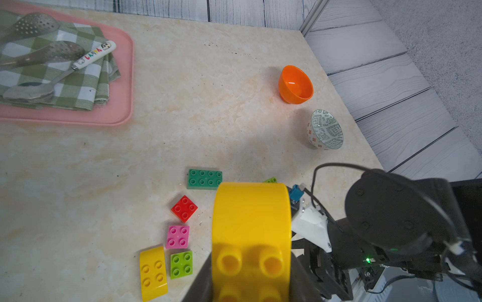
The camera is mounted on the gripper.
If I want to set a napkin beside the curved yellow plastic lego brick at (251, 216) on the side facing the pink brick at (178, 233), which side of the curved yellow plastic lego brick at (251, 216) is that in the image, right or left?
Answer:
left
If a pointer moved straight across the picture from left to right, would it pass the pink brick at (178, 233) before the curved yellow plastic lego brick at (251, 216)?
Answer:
yes
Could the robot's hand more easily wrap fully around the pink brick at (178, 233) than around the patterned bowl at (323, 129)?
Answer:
yes
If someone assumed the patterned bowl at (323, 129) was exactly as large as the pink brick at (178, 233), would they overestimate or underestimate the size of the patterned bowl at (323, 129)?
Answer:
underestimate
